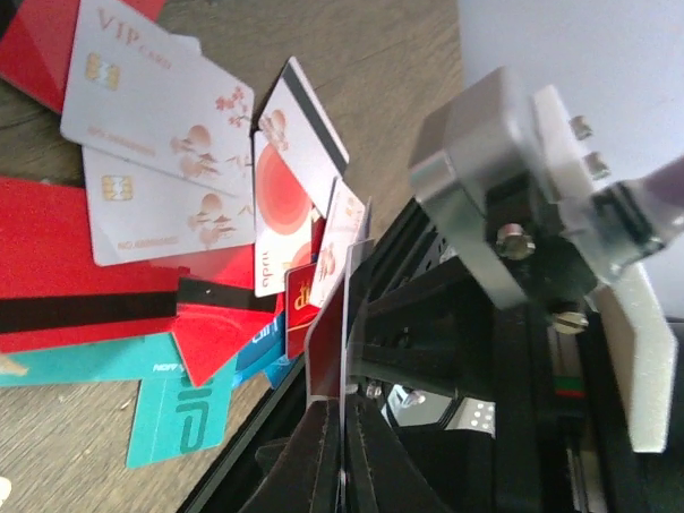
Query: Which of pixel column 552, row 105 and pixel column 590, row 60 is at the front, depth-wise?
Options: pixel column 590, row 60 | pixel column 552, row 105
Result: pixel column 552, row 105
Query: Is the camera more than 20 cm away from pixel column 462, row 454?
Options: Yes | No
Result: No
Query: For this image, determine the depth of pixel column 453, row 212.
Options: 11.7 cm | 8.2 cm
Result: 8.2 cm
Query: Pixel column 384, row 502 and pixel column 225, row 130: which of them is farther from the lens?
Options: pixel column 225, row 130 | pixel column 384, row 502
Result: pixel column 225, row 130
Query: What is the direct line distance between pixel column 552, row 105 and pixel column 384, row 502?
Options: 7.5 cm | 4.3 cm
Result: 7.5 cm
